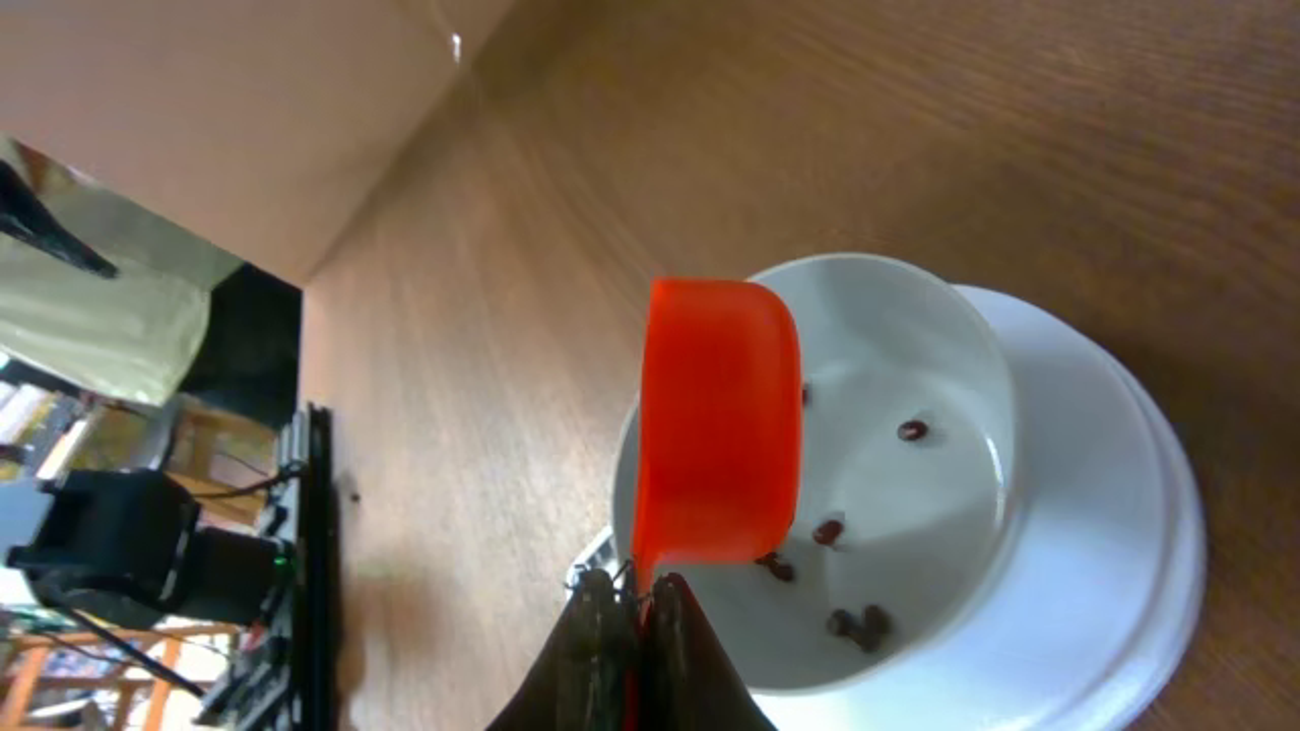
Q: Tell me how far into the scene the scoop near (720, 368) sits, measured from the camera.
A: 9.5 centimeters
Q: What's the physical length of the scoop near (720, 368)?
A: 4.3 centimeters
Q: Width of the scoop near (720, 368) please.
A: 2.3 centimeters
